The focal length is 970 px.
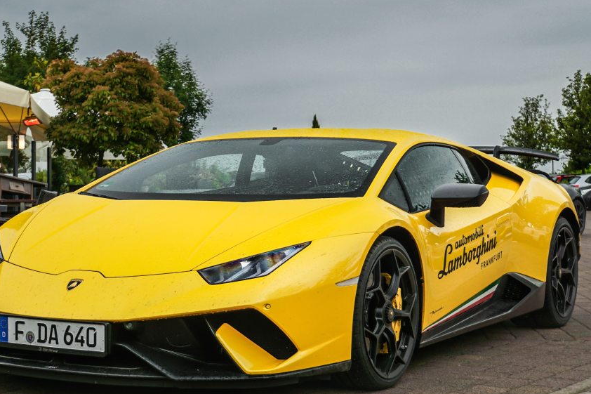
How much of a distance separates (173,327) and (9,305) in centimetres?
76

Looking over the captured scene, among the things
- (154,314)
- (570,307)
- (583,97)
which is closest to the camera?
(154,314)

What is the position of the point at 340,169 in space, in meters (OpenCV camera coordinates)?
(0.24, -0.14, 5.13)

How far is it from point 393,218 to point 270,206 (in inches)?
24.1

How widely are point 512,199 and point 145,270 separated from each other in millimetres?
3016

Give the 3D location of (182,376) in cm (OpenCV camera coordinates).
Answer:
(-47, 74, 397)

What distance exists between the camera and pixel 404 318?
15.9ft

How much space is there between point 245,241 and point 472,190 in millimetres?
1438

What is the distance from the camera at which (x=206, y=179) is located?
5.24 meters

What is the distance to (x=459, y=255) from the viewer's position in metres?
5.44

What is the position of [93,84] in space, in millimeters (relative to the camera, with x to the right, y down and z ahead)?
(-6217, -3448, 29666)

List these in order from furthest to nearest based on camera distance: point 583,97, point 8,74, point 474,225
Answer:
point 583,97
point 8,74
point 474,225

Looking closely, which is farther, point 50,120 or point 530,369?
point 50,120

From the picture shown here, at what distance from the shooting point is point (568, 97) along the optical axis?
6462cm

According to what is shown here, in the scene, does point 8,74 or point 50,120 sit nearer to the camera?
point 50,120

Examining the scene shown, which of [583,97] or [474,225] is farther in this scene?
[583,97]

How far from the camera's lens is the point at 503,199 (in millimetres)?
6251

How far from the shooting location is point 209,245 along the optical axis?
4221mm

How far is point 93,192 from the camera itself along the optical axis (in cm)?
531

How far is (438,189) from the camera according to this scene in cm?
514

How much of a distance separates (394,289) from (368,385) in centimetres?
49

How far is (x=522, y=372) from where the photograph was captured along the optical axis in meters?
5.19

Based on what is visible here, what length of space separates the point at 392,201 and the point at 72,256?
166cm
